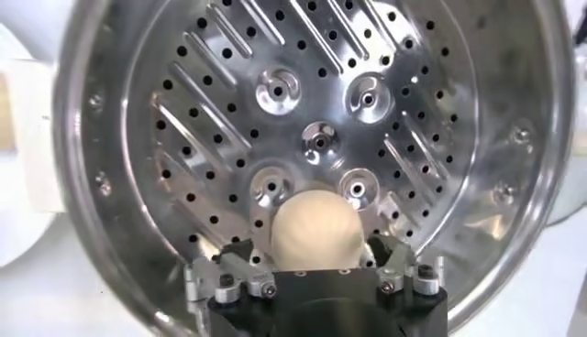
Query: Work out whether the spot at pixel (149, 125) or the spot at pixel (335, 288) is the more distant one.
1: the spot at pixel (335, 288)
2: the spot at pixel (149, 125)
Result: 2: the spot at pixel (149, 125)
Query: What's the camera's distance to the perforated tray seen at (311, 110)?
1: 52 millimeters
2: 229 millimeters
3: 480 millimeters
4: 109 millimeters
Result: 2: 229 millimeters
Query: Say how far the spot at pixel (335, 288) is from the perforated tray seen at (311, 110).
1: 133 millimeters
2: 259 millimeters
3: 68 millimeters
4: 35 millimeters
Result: 1: 133 millimeters
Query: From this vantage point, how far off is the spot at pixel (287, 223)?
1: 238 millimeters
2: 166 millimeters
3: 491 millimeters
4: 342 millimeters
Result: 1: 238 millimeters
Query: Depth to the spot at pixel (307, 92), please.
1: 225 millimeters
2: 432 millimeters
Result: 1: 225 millimeters
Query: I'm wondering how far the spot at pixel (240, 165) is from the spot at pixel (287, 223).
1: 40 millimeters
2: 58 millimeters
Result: 2: 58 millimeters
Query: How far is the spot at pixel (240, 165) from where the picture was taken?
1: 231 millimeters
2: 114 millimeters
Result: 1: 231 millimeters
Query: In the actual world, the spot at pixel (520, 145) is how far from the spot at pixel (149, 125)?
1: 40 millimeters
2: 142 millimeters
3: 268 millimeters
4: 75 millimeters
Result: 3: 268 millimeters
